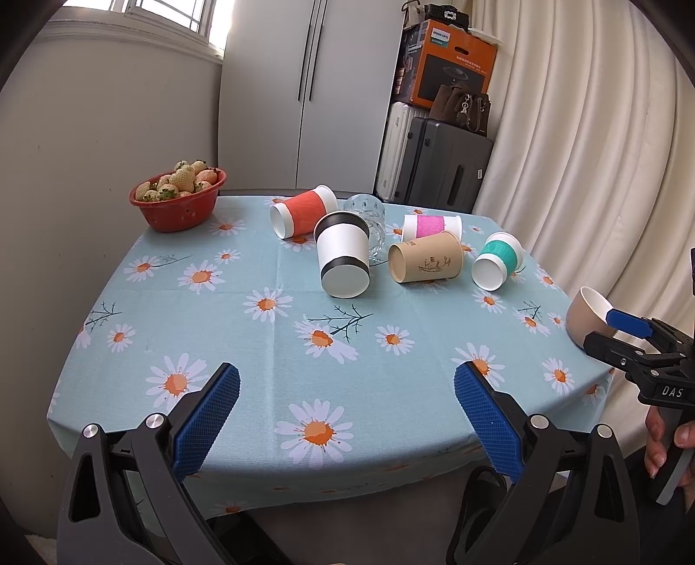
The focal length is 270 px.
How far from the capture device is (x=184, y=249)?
0.35 meters

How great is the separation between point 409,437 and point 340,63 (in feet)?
5.55

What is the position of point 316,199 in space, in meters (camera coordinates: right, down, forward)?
(-0.050, -0.140, 0.392)

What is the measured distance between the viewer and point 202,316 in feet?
0.86

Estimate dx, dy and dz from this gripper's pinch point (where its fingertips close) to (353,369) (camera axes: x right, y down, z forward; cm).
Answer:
(0.5, 3.9, 11.5)

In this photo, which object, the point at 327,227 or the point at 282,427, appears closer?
the point at 282,427

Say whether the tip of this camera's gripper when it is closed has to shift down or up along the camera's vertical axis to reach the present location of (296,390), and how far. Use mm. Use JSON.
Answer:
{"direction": "down", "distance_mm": 52}

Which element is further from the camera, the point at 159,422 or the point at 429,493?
the point at 429,493

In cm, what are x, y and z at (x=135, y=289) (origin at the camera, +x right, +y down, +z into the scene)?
(-28.1, -0.2, 27.2)

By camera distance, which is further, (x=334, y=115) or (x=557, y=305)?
(x=334, y=115)

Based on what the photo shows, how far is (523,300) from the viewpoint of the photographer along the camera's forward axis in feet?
1.24

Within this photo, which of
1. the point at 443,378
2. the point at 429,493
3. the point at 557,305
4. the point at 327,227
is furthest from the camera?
the point at 429,493

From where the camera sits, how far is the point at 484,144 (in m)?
1.07

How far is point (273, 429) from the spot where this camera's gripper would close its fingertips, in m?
0.11

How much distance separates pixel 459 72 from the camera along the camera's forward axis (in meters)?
0.98

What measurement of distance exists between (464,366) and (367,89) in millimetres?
1668

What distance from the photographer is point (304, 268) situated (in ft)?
1.16

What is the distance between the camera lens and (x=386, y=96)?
128.9 cm

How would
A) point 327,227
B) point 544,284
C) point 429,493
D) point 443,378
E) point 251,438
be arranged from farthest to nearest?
point 429,493 > point 544,284 > point 327,227 > point 443,378 > point 251,438

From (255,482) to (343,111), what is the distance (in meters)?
1.68

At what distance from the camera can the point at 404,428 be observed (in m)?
0.20

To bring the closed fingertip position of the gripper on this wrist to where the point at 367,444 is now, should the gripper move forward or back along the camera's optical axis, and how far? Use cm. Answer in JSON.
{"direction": "forward", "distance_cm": 5.8}

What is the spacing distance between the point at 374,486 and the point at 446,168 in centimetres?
128.1

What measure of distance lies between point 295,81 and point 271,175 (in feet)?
2.03

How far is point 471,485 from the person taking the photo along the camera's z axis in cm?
46.5

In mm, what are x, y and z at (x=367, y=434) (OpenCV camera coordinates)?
(15, 116, 196)

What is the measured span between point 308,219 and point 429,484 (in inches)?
24.68
